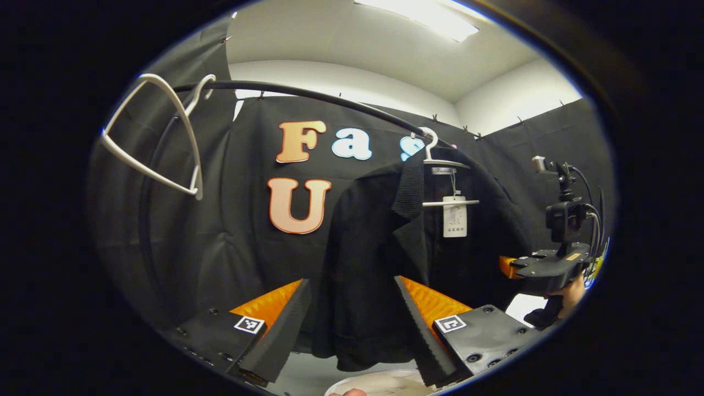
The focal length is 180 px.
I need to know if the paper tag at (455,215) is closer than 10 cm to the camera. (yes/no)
no
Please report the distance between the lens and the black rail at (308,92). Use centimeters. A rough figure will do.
22 cm
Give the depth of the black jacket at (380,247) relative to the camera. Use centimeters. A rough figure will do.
29 cm
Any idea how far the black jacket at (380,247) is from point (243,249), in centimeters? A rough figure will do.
78 cm
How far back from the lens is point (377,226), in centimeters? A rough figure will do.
29 cm
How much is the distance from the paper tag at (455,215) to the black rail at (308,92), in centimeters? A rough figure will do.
35 cm
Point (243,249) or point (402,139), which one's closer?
point (243,249)
